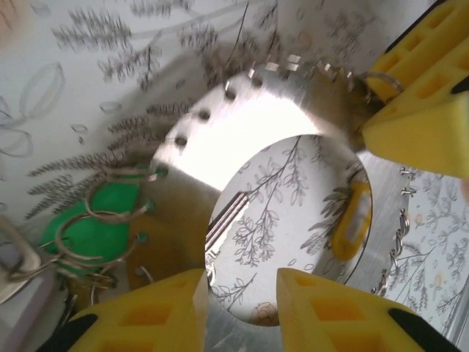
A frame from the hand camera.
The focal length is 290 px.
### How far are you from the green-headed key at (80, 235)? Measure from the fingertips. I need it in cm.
The straight-line distance between the gripper tips and the green-headed key at (80, 235) is 5.7 cm.

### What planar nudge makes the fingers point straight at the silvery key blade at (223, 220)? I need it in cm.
Depth aside, aligning with the silvery key blade at (223, 220) needs a move of 0.8 cm left and 0.0 cm up.

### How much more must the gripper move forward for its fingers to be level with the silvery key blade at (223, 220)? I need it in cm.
Counting only the direction the gripper points, the silvery key blade at (223, 220) is ahead of the jaw tips by 3.5 cm.

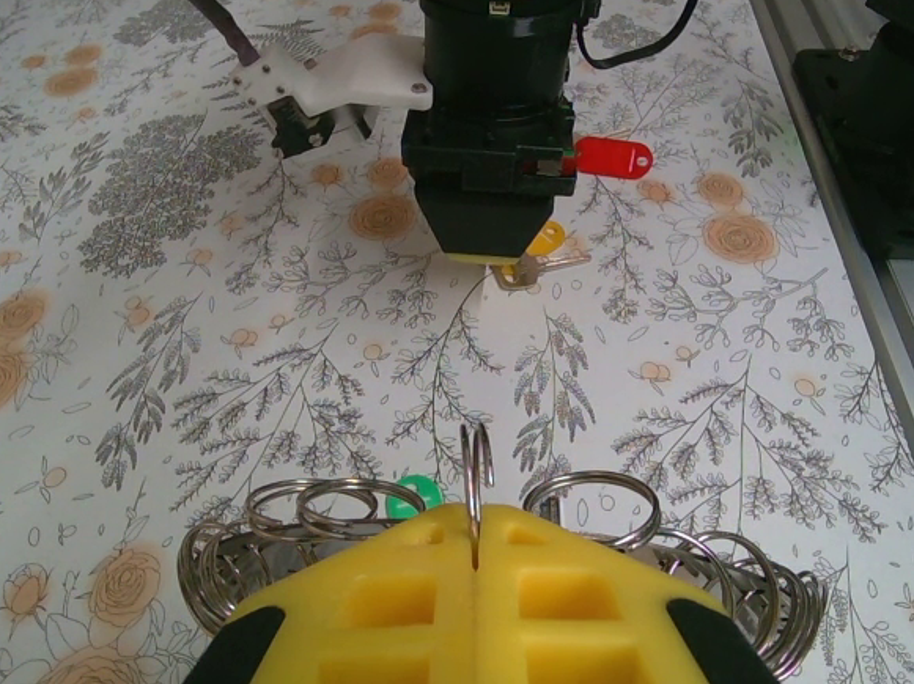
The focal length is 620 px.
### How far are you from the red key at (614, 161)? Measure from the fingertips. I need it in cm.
The straight-line distance between the gripper tips and the red key at (614, 161) is 31.6 cm.

